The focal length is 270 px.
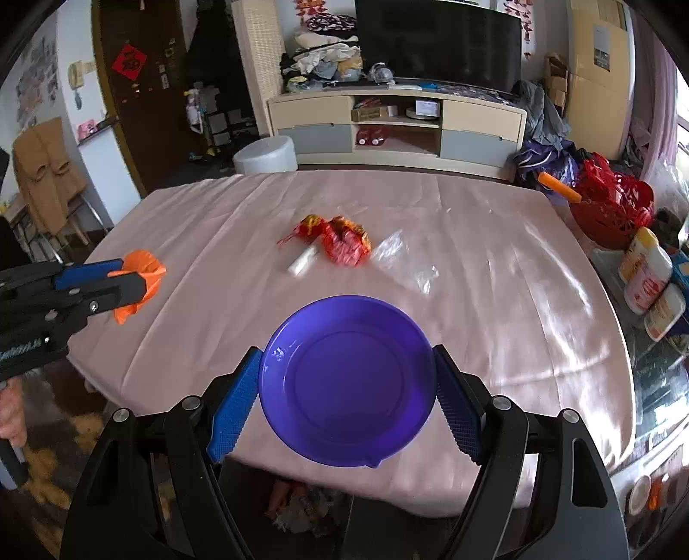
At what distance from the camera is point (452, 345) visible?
0.241m

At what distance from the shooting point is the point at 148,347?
0.262 m

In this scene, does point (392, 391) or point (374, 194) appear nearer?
point (392, 391)

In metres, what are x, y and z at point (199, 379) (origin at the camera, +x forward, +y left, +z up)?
(0.235, 0.151, -0.100)

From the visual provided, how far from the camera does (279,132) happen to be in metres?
1.416

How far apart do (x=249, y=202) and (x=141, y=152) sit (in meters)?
2.046

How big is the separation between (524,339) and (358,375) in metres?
0.221

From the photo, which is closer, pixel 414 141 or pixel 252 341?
pixel 252 341

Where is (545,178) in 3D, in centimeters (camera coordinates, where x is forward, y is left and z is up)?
(33.5, -35.0, 18.2)

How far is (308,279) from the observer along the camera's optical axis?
1.049 ft

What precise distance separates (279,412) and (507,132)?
1.619 m

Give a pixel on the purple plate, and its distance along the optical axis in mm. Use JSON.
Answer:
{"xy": [347, 380], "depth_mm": 113}

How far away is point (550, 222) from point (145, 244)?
77.6 centimetres

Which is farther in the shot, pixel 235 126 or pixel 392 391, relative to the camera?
pixel 235 126

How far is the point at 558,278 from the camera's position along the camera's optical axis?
0.906 ft

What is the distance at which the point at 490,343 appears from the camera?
0.772 ft

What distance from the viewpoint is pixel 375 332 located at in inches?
4.84

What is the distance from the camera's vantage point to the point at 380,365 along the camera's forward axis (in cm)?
11.5
